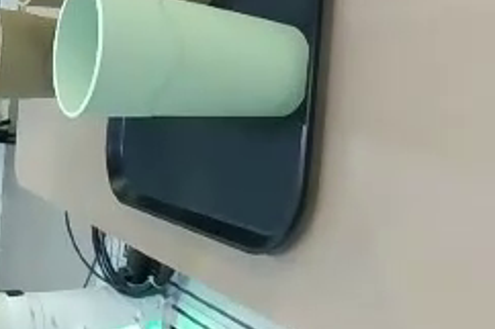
Starting at the middle of the photo, does the path to the mint cup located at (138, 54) head towards or away from the right border?
a. away from b. towards
a
Is the mint cup most distant from the left or right edge of the photo?
a. left b. right
b
